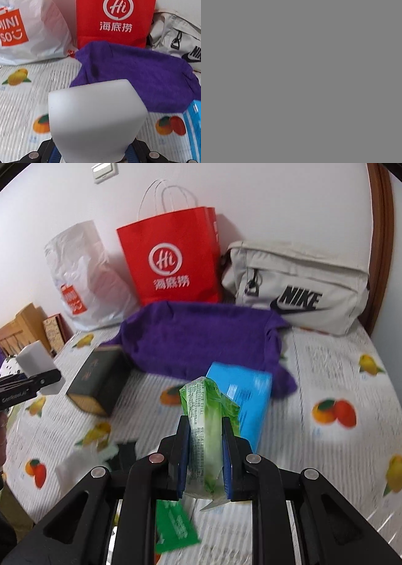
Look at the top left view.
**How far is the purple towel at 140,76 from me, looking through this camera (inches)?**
14.4 inches.

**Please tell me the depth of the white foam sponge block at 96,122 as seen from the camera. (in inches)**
Its depth is about 2.6 inches.

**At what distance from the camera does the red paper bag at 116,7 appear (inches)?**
The red paper bag at 116,7 sits about 13.5 inches away.

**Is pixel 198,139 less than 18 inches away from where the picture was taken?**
Yep.

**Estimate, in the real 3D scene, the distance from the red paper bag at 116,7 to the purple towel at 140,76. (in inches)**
I get 8.0 inches.

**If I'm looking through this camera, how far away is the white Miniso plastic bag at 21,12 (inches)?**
9.2 inches from the camera.

